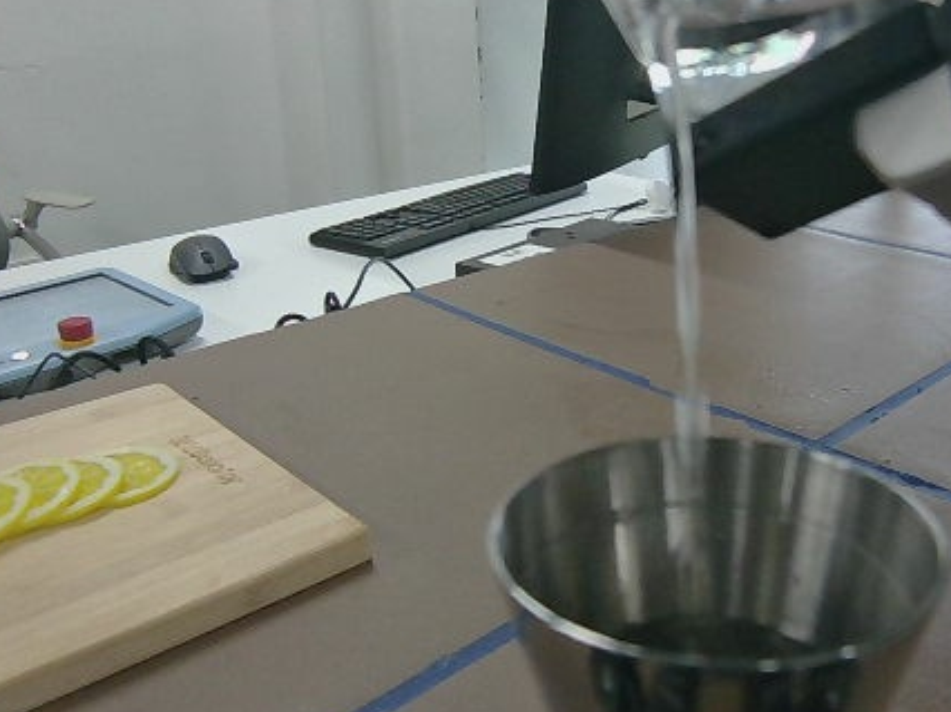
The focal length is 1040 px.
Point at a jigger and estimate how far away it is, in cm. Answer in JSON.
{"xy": [719, 628], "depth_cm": 24.1}
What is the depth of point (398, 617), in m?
0.442
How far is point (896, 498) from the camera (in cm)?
23.2
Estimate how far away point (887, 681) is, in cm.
20.5
